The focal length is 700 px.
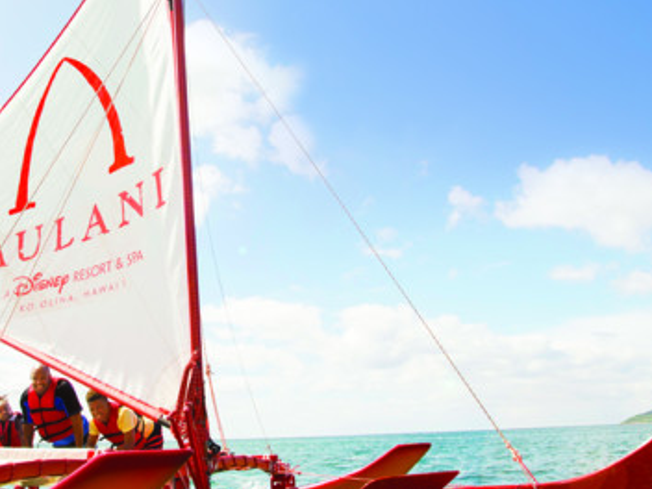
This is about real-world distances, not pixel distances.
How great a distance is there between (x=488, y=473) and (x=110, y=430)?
20115 mm

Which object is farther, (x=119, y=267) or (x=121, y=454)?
(x=119, y=267)

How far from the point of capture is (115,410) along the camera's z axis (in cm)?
1015

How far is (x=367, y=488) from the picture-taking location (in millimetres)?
7707

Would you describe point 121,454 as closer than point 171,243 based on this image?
Yes

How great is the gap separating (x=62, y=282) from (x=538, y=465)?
25.6 m

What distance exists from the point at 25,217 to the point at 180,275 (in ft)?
10.7

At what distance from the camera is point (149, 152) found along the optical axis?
30.1ft

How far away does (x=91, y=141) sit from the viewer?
381 inches

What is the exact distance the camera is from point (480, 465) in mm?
33593

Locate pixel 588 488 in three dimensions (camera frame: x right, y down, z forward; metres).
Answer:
(2.62, 2.49, 7.47)

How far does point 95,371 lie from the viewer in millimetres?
8801

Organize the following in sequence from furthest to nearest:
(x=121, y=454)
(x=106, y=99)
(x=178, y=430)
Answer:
1. (x=106, y=99)
2. (x=178, y=430)
3. (x=121, y=454)

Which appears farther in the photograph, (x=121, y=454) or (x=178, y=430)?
(x=178, y=430)

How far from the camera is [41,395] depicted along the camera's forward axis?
1074 centimetres

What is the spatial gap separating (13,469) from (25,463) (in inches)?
8.9

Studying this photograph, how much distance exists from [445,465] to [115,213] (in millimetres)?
27940

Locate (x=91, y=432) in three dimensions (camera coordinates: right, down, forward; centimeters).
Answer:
(-400, 319, 1148)

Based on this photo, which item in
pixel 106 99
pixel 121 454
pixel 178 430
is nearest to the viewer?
pixel 121 454

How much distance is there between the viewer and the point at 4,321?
970cm

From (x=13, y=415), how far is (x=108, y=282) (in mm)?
5252

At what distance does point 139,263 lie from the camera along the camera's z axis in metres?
8.76

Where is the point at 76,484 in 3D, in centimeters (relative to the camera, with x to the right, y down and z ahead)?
(-176, 169, 475)
